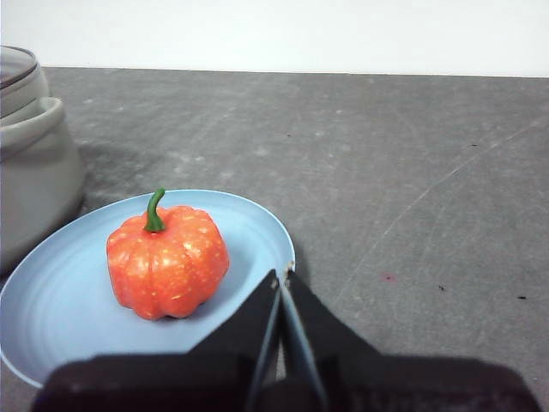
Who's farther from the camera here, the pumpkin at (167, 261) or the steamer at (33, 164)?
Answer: the steamer
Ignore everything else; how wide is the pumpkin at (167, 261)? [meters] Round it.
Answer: Something like 0.08m.
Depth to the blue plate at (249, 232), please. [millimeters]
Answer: Its depth is about 330mm.
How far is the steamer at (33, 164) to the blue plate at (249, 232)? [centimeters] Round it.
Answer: Looks like 17cm.
